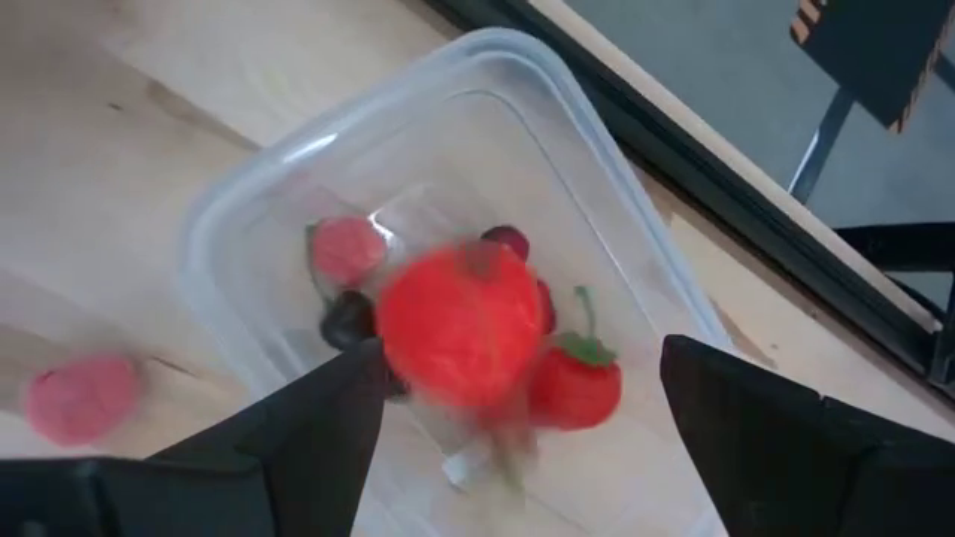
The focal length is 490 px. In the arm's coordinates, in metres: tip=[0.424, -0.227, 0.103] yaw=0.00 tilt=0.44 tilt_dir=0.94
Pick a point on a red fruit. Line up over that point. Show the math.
Red fruit: pixel (460, 328)
Spot straight below the gripper: (469, 326)
Offset right in the picture ≈ -0.003 m
Offset up in the picture ≈ -0.001 m
Picture right, in the arm's axes = (cos(yaw), sin(yaw)) = (cos(0.00), sin(0.00)) = (1.000, 0.000)
Picture up, in the arm's axes = (-sin(yaw), cos(yaw)) = (0.000, 1.000)
Move = offset right · picture right + offset up · picture up = -0.003 · (1.000, 0.000) + (-0.001) · (0.000, 1.000) = (-0.003, -0.001) m
New position = tip + move = (0.424, -0.227) + (-0.003, -0.001) = (0.421, -0.228) m
Length of the move = √((-0.003)² + (-0.001)²) = 0.003 m
Lined up before the move (within 0.02 m)? 0.003 < 0.02, so yes
